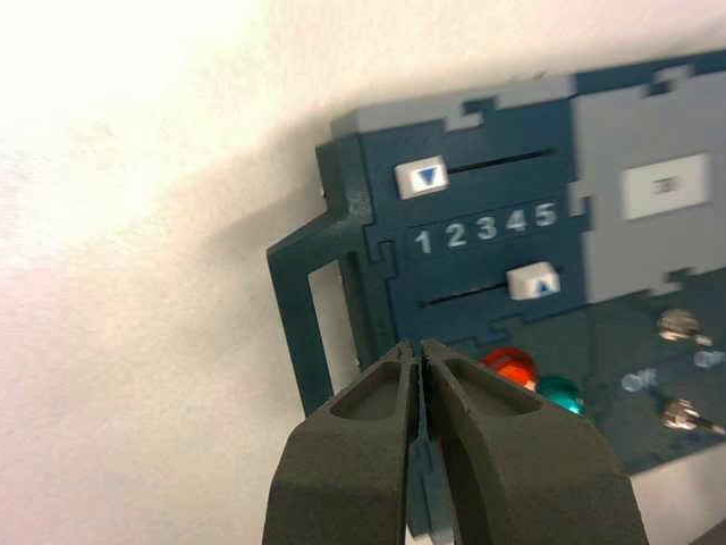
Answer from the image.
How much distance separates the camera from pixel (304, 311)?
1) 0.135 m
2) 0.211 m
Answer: 2
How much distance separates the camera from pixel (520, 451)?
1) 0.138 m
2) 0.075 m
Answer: 2
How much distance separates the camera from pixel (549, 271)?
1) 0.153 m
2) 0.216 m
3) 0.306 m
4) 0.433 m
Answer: 2
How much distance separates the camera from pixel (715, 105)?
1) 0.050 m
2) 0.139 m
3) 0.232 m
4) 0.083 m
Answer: 3
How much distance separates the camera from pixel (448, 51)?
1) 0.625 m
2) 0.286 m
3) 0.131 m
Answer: 2
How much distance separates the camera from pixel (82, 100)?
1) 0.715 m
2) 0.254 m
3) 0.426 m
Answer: 2
